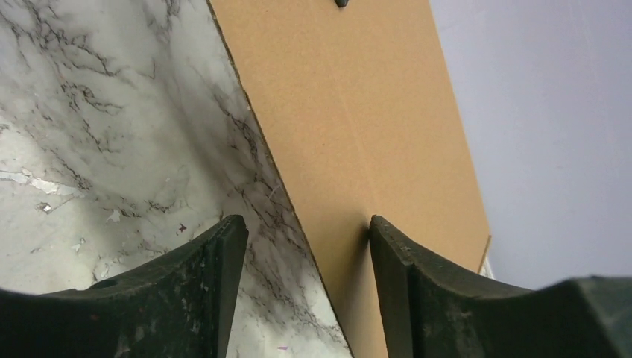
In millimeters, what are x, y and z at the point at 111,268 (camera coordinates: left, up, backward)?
(135, -58, -210)

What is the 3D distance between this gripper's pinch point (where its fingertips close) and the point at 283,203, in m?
0.17

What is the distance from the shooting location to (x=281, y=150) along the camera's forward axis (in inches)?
4.91

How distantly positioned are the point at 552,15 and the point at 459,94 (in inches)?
6.79

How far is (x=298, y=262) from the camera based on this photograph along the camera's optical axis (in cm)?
32.3

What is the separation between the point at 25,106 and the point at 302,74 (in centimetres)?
17.7

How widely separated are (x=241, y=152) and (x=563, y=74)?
0.50 metres

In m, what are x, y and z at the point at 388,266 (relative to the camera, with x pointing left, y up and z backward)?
(-0.024, -0.029, -0.109)

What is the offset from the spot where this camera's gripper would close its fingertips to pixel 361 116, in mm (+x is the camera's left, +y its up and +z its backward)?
(-27, 52, -17)

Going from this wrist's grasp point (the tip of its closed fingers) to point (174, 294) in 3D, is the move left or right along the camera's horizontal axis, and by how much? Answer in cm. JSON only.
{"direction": "left", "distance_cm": 2.9}

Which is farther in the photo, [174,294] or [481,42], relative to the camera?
[481,42]

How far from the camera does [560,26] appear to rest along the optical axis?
464 millimetres

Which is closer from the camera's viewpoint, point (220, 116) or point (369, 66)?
point (369, 66)

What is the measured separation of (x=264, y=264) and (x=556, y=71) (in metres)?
0.52

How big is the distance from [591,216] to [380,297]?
2.048 feet

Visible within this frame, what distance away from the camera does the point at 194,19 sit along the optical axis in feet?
0.92

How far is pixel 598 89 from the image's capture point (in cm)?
47.0

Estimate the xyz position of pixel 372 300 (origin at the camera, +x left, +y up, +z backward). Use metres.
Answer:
(-0.027, -0.059, -0.160)

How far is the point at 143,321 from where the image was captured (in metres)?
0.06

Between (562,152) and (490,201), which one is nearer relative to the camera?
(562,152)

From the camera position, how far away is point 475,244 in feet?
0.95

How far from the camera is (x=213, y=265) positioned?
10.4cm

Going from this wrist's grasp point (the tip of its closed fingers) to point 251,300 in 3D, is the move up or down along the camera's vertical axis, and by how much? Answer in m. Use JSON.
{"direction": "down", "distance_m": 0.085}

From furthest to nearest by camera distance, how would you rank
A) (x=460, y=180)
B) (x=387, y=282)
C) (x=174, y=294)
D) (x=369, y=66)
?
(x=460, y=180)
(x=369, y=66)
(x=387, y=282)
(x=174, y=294)

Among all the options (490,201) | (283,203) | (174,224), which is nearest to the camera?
(174,224)

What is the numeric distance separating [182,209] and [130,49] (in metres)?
0.12

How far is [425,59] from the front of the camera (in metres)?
0.23
